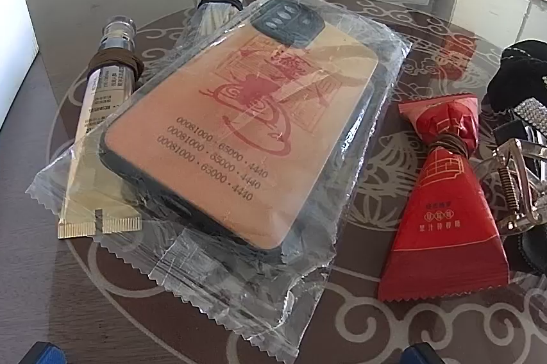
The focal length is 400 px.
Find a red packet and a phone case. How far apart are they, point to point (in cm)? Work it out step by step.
Red packet: at (448, 248), depth: about 11.0 cm
Phone case: at (234, 138), depth: about 13.6 cm
Gap across the image: about 7.7 cm
Depth gap = 13.6 - 11.0 = 2.6 cm
Total distance = sqrt(gap across the image^2 + depth gap^2) = sqrt(7.7^2 + 2.6^2) = 8.1 cm
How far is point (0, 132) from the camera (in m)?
0.18
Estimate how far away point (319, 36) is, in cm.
18.9
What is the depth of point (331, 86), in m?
0.17
